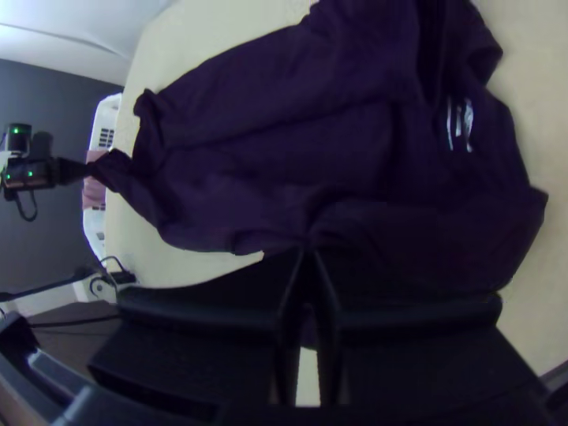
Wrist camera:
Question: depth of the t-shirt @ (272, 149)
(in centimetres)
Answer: 25.4

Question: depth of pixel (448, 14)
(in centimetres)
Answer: 13.3

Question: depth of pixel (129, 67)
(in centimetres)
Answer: 100.5

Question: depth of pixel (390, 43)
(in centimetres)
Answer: 16.9

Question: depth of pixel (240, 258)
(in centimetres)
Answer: 30.6

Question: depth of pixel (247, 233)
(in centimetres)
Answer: 27.2

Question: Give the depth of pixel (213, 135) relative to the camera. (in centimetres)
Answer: 30.8

